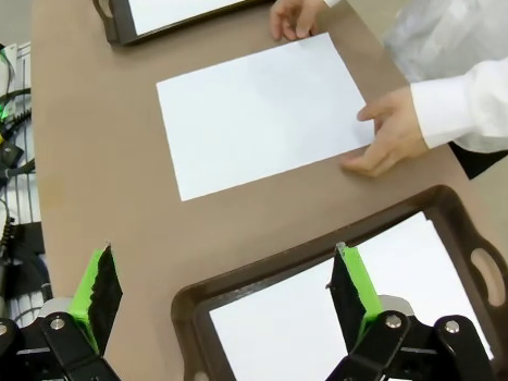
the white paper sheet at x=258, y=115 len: 293 millimeters.
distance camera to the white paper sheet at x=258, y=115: 571 millimeters.
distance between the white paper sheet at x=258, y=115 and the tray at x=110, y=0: 406 millimeters.
